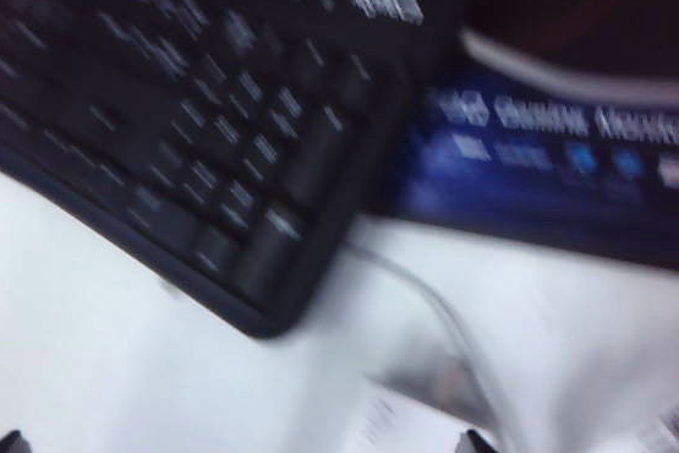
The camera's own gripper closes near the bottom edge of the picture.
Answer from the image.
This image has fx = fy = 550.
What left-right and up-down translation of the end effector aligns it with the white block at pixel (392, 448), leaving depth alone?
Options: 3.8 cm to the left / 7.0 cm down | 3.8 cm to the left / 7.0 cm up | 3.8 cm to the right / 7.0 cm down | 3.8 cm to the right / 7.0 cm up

3.8 cm to the right / 7.0 cm down

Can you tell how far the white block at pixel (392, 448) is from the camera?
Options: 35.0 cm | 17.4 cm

17.4 cm

